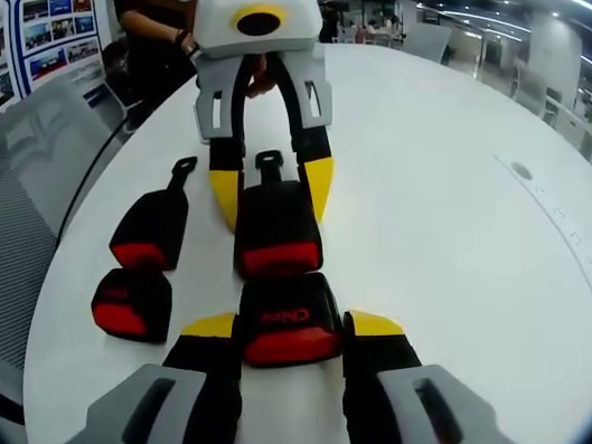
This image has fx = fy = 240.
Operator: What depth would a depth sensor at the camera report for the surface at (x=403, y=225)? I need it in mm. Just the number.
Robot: 173
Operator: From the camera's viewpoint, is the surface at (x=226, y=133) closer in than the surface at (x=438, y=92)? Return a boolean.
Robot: True
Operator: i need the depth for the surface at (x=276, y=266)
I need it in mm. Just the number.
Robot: 132
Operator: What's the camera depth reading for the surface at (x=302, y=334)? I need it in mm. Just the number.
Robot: 99
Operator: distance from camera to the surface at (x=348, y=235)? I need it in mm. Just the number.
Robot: 169
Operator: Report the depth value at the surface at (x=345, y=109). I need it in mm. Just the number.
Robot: 349
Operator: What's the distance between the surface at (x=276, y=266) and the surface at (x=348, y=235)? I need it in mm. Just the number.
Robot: 63
